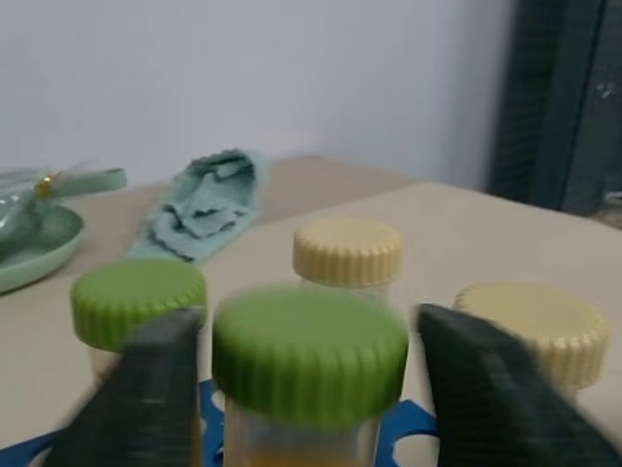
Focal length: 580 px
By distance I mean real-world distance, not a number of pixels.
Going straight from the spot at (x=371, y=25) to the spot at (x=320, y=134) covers 17.6 cm.
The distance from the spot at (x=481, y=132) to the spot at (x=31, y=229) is 91.8 cm.
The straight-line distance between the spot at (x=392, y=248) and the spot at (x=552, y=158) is 95.8 cm.
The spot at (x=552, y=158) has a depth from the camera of 104.3 cm.
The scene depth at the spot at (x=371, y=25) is 86.3 cm.
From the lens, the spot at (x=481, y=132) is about 114.8 cm away.
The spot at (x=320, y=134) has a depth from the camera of 84.5 cm.
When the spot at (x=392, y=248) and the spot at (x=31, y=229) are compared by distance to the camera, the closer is the spot at (x=392, y=248).
